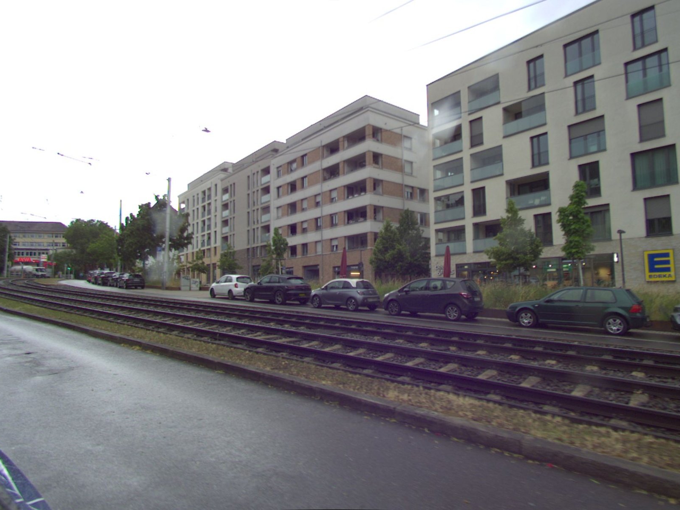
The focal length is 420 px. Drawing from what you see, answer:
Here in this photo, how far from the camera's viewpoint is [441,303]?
1613 centimetres

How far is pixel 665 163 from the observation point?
82.8 ft

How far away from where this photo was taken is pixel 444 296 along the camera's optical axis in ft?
52.7

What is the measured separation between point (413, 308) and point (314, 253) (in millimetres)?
36490

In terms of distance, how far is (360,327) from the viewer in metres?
12.7

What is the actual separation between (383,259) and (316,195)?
23000 mm

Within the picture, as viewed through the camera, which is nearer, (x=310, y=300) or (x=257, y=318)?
(x=257, y=318)

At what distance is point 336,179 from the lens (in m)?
49.8

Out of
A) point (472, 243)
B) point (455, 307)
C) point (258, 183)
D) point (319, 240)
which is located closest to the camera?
point (455, 307)

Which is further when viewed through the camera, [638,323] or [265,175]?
[265,175]

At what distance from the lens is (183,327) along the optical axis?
477 inches

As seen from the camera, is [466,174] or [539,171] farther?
[466,174]

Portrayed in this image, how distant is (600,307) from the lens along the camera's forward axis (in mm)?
12990

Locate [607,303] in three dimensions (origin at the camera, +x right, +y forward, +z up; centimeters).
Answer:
(809, 1290, -142)

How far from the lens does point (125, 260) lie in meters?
54.3

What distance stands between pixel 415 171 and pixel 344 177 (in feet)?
28.3

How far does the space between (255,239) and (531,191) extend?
4276 cm

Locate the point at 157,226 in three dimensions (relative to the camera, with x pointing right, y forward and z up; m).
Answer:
(-18.35, 42.40, 2.78)

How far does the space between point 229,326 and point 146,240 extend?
37729 millimetres

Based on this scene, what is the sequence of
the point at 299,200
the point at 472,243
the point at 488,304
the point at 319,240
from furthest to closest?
the point at 299,200 → the point at 319,240 → the point at 472,243 → the point at 488,304

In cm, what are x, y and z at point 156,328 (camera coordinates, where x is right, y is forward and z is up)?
(-481, 1107, -187)

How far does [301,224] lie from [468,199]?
1013 inches

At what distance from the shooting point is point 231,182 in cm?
7309
